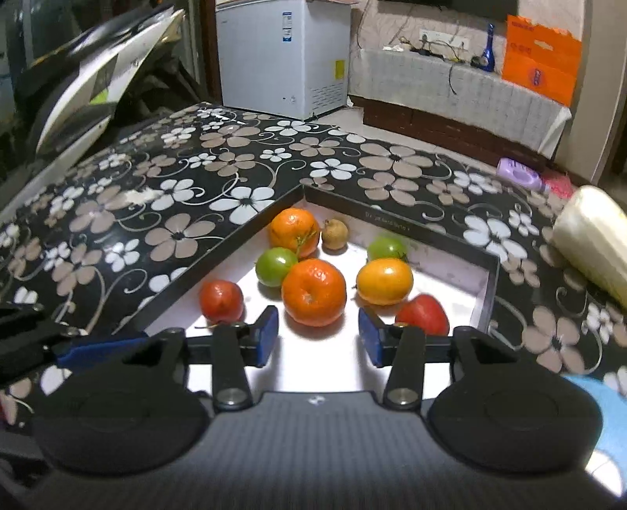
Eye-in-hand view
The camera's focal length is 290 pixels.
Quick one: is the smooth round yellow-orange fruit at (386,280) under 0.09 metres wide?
Yes.

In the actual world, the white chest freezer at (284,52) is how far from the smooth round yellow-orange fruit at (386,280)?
1.770 metres.

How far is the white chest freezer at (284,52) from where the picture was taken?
1.489 metres.

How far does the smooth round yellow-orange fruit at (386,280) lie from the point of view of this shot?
0.183 metres.

